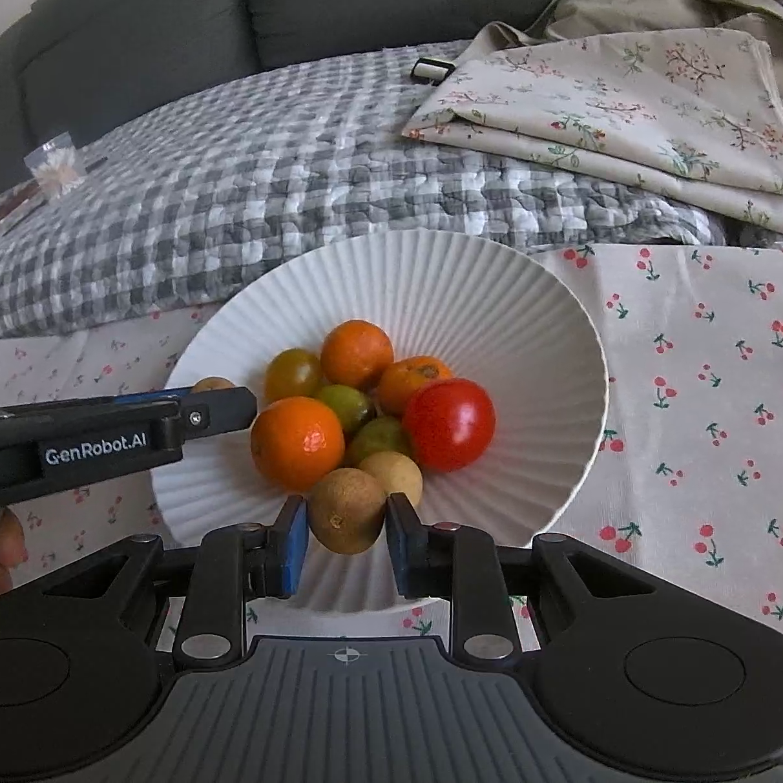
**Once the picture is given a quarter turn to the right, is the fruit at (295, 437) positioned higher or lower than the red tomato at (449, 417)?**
higher

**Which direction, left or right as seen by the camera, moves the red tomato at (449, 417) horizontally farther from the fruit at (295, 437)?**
right

